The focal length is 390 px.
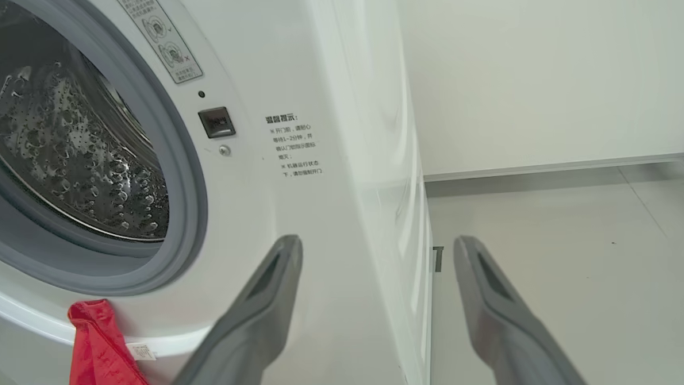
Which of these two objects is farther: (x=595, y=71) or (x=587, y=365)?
(x=595, y=71)

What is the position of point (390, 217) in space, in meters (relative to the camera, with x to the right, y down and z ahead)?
(0.044, 0.023, 0.364)

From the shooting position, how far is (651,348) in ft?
1.615

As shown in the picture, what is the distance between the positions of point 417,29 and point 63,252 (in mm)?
691

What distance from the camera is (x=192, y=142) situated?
29.3 cm

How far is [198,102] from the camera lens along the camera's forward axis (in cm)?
27.5

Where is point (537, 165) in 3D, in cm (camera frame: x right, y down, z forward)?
(42.8, -6.1, 85.2)

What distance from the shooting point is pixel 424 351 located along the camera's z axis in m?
0.503

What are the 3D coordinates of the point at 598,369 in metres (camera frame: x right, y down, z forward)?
(0.350, 0.240, 0.487)

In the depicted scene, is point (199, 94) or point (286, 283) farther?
point (199, 94)

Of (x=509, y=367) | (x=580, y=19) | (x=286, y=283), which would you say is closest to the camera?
(x=509, y=367)

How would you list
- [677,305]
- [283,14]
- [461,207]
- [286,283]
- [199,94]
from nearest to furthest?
[286,283]
[283,14]
[199,94]
[677,305]
[461,207]

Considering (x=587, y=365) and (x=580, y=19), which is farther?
(x=580, y=19)

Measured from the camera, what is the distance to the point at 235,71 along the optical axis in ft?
0.793

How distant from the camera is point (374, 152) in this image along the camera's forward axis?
0.325m

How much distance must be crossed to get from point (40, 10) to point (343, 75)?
0.665ft

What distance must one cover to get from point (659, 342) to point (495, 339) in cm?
61.7

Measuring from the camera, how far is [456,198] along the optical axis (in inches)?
37.58

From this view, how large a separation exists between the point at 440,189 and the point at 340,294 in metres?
0.753

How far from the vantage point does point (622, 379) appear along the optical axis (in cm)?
46.7

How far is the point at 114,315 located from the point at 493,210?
2.468 ft

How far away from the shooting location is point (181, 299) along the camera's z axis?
0.382m

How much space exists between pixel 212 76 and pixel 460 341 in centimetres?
51.6
